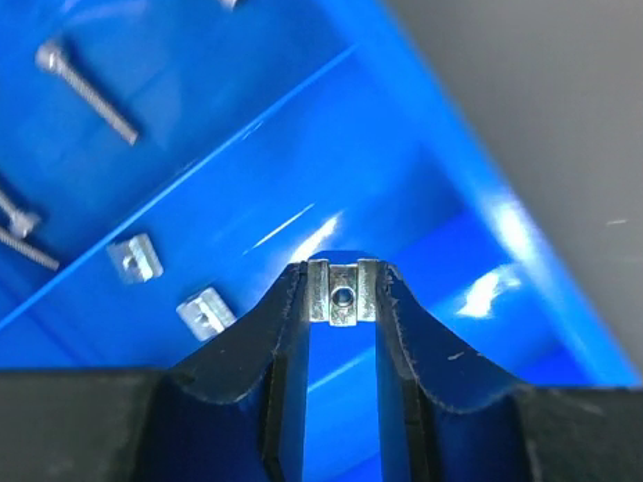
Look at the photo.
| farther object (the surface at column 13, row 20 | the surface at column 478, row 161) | the surface at column 13, row 20 |
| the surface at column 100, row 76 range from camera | 21 cm |
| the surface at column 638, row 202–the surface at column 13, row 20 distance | 26 cm |
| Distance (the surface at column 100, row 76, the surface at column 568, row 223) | 20 cm |
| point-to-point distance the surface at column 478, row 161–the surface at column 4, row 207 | 19 cm |
